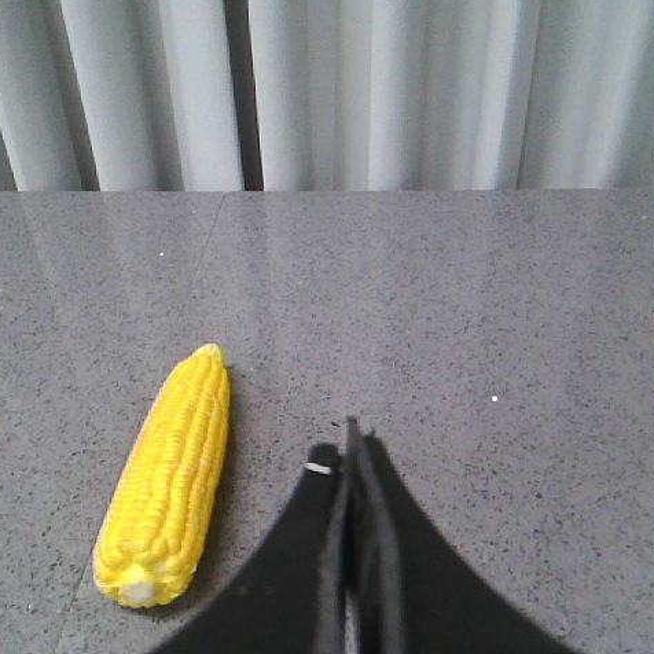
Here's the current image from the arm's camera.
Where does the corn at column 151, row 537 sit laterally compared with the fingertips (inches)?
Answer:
left: 3.4 in
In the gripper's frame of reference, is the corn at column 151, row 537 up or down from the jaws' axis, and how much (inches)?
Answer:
down: 5.1 in
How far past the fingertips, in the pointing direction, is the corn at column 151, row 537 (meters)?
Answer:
0.146 m
